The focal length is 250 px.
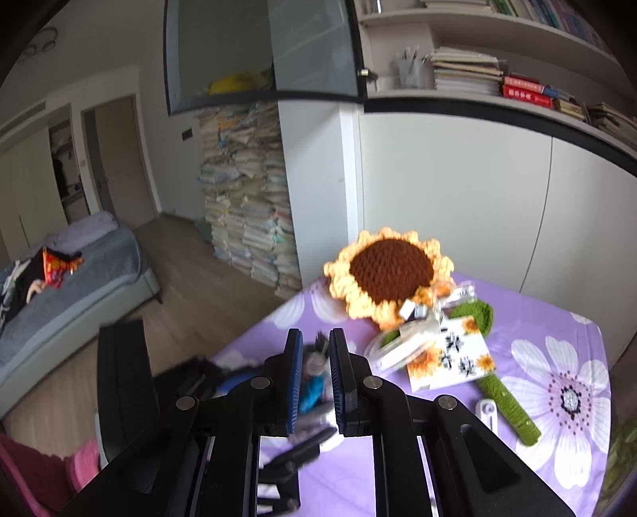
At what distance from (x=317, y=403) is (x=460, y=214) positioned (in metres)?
0.581

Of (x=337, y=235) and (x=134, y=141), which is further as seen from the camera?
(x=134, y=141)

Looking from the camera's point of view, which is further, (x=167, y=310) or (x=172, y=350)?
(x=167, y=310)

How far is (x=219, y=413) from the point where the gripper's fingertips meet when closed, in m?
0.072

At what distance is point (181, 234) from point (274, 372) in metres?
2.551

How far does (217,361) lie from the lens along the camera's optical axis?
29.9 cm

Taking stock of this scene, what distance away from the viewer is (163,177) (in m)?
2.560

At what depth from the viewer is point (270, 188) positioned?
0.947 metres

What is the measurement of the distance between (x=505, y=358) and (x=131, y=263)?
148.0cm

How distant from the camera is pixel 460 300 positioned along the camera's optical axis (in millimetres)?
295

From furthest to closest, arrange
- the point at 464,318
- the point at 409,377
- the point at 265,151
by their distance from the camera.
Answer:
the point at 265,151, the point at 464,318, the point at 409,377

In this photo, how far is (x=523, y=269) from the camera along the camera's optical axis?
0.473 metres

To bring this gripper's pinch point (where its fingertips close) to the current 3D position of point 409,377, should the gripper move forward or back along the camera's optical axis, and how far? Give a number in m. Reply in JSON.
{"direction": "forward", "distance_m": 0.103}

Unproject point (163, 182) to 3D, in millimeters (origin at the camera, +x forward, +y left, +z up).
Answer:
(2653, 2048, 1190)

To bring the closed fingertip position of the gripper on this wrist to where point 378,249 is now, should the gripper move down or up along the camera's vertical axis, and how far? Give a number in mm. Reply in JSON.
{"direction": "up", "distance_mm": 69}

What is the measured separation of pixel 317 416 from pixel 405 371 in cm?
16.2

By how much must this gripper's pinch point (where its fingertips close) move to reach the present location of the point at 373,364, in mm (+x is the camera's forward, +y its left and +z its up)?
(108, -58, -60)

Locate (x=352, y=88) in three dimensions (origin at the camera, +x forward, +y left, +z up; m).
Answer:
(0.507, -0.093, 0.479)

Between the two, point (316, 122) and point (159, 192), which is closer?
point (316, 122)

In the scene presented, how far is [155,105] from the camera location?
6.472 feet

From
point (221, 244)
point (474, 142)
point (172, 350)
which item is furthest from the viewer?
point (221, 244)

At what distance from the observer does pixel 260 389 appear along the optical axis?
0.241 feet

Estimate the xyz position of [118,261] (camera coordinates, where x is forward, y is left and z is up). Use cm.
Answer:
(98.7, 104.5, 5.7)

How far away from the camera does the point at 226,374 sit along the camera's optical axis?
0.177 meters

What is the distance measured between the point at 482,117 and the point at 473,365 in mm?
539

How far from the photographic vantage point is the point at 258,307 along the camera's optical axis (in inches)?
46.80

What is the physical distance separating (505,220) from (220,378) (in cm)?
64.3
